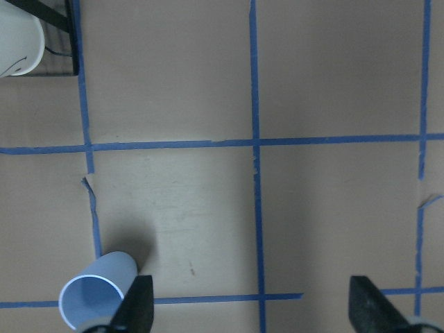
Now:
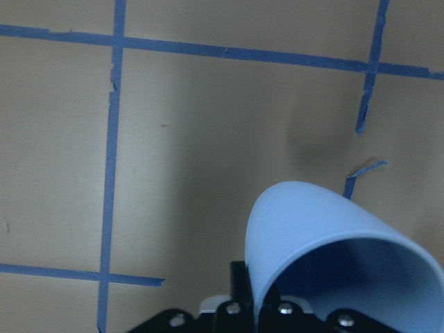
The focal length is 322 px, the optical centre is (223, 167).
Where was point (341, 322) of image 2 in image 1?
on the gripper
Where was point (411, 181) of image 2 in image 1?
out of view
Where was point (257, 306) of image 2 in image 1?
on the gripper
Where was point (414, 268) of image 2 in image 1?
out of view
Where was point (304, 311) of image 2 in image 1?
on the gripper
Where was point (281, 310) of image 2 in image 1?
on the gripper
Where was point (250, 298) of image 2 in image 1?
on the gripper
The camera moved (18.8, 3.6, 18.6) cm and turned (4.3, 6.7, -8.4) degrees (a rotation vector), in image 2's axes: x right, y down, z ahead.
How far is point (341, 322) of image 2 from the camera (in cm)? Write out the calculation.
Match in image 1: it moves with the camera, so can't triangulate
Depth ≈ 10.3 cm
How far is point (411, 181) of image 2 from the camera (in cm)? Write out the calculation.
Match in image 1: out of view, so can't triangulate
Depth ≈ 32.9 cm
